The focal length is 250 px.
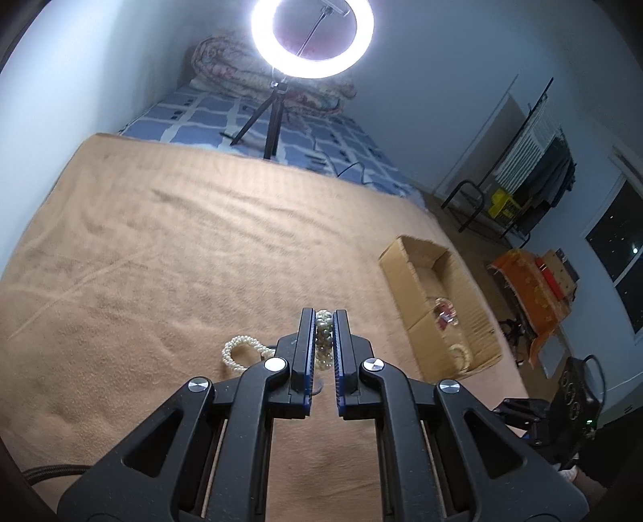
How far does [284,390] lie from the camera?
0.072 m

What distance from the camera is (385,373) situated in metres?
0.074

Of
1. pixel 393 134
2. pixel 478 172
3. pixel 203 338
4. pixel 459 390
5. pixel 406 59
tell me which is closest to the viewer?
pixel 459 390

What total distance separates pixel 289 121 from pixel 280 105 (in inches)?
16.89

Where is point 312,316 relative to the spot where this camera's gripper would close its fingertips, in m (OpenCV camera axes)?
(-0.004, -0.006, -0.018)

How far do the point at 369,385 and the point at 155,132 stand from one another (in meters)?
0.668

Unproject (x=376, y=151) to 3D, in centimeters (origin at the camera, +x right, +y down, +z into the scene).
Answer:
(25.8, -48.7, 109.0)

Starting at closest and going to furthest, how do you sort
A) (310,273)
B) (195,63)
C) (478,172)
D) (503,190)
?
(310,273) → (195,63) → (503,190) → (478,172)

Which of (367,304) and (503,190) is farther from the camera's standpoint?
(503,190)

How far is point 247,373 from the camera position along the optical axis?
0.241ft

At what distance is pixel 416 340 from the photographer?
331mm

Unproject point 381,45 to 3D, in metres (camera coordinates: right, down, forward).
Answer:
(0.380, -1.319, 1.123)

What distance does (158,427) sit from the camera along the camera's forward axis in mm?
45

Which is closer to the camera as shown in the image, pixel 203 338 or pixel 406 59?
pixel 203 338

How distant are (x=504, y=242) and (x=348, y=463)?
3258 mm

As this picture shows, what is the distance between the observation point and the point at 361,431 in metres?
0.223

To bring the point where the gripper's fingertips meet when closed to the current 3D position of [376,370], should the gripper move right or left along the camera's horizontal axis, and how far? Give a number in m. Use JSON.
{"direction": "right", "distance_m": 0.019}

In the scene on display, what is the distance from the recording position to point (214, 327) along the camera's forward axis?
0.240m

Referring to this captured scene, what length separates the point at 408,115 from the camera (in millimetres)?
1564

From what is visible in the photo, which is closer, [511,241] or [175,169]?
[175,169]

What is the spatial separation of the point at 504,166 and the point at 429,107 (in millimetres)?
786

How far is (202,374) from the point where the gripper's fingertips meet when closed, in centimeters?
15.9

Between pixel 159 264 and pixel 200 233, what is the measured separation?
0.257ft

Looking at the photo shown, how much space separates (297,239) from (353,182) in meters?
0.360

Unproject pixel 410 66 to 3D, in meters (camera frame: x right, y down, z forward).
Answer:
(0.602, -1.271, 1.253)

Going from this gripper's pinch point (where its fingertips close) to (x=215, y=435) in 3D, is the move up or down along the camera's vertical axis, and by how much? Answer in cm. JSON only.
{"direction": "down", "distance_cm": 2.3}

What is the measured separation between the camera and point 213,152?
1.495ft
